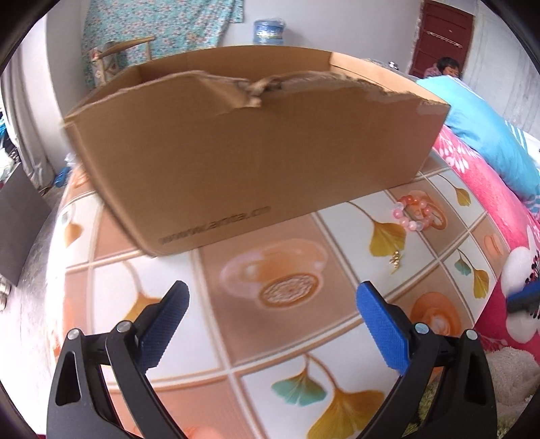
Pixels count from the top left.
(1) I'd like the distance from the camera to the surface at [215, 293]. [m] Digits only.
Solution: 0.125
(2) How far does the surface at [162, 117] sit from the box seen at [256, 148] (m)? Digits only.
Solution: 0.048
